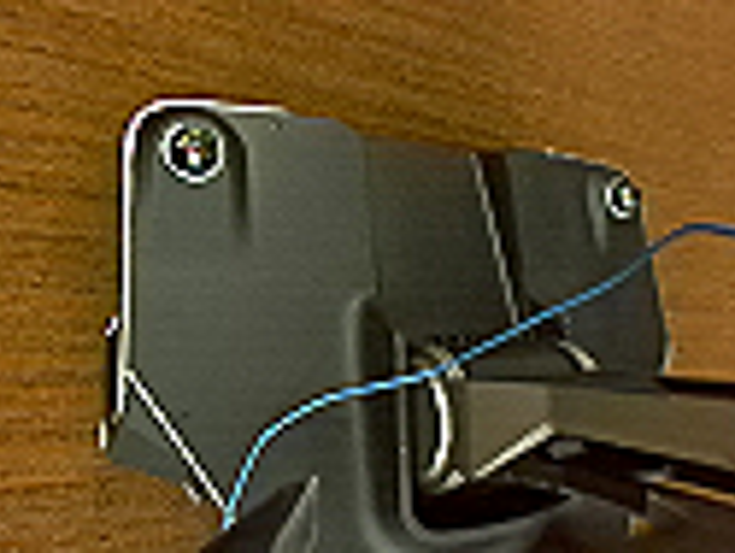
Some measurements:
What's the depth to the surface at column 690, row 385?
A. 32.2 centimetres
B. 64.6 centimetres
A.
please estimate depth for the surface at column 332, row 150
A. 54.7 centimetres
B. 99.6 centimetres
A.
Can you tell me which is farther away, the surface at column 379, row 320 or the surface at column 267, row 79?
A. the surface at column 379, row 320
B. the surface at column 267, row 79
B.
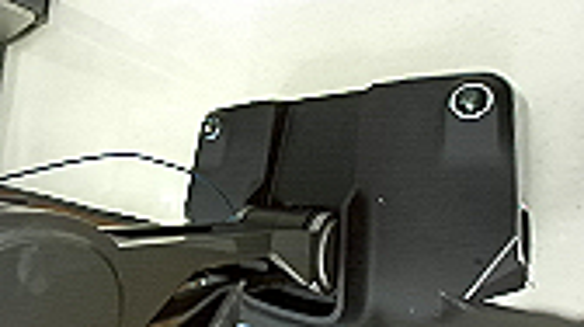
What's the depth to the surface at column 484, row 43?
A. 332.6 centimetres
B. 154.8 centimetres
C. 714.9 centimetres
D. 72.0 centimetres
D.
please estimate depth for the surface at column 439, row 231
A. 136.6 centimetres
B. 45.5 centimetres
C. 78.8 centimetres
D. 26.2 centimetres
B.
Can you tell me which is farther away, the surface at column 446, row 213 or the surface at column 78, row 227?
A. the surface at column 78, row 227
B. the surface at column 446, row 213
B.
